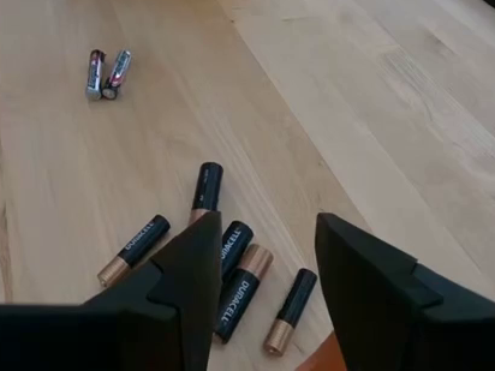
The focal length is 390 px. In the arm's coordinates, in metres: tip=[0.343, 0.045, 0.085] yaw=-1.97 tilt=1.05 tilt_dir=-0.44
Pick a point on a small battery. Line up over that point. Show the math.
Small battery: at (115, 81)
Where the gripper would land: (244, 326)
Error right in the image ≈ -0.085 m
Error up in the image ≈ 0.153 m
Image right, in the arm's axes = (cos(yaw), sin(yaw)) = (cos(-1.97), sin(-1.97)) = (-0.389, -0.921)
Image up, in the arm's axes = (-sin(yaw), cos(yaw)) = (0.921, -0.389)
Move = error right · image right + error up · image up = -0.085 · (-0.389, -0.921) + 0.153 · (0.921, -0.389) = (0.174, 0.019) m
Goal = tip + move = (0.343, 0.045) + (0.174, 0.019) = (0.517, 0.064) m
Distance to move = √(0.174² + 0.019²) = 0.175 m
Lined up before the move (within 0.02 m)? 0.175 ≥ 0.02, so no
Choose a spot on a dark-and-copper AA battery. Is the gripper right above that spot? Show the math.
Dark-and-copper AA battery: at (238, 292)
Where the gripper would land: (244, 326)
Error right in the image ≈ -0.003 m
Error up in the image ≈ 0.013 m
Image right, in the arm's axes = (cos(yaw), sin(yaw)) = (cos(-1.97), sin(-1.97)) = (-0.389, -0.921)
Image up, in the arm's axes = (-sin(yaw), cos(yaw)) = (0.921, -0.389)
Move = error right · image right + error up · image up = -0.003 · (-0.389, -0.921) + 0.013 · (0.921, -0.389) = (0.013, -0.002) m
Goal = tip + move = (0.343, 0.045) + (0.013, -0.002) = (0.356, 0.043) m
Distance to move = √(0.013² + (-0.002)²) = 0.013 m
Lined up (within 0.02 m)? 0.013 < 0.02, so yes
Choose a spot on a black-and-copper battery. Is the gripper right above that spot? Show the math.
Black-and-copper battery: at (155, 228)
Where the gripper would land: (244, 326)
Error right in the image ≈ -0.045 m
Error up in the image ≈ 0.044 m
Image right, in the arm's axes = (cos(yaw), sin(yaw)) = (cos(-1.97), sin(-1.97)) = (-0.389, -0.921)
Image up, in the arm's axes = (-sin(yaw), cos(yaw)) = (0.921, -0.389)
Move = error right · image right + error up · image up = -0.045 · (-0.389, -0.921) + 0.044 · (0.921, -0.389) = (0.058, 0.024) m
Goal = tip + move = (0.343, 0.045) + (0.058, 0.024) = (0.401, 0.069) m
Distance to move = √(0.058² + 0.024²) = 0.063 m
Lined up (within 0.02 m)? 0.063 ≥ 0.02, so no
